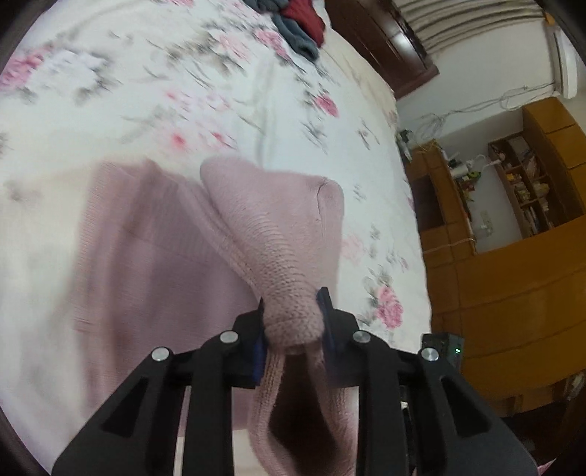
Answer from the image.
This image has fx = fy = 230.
**Question:** What's the distance to the spot at pixel <428, 177> from the camera position (inches)? Digits only.
**Answer:** 71.3

**Question:** Quick one: depth of the bed at <205, 89> (inches)? Digits only.
**Answer:** 11.1

**Question:** How far from the bed at <205, 89> is the spot at pixel <368, 78> (inches)? Digits only.
**Answer:** 45.5

**Question:** Need the farther of the spot at pixel <416, 79> and the spot at pixel <368, 78> from the camera.
**Answer:** spot at pixel <416, 79>

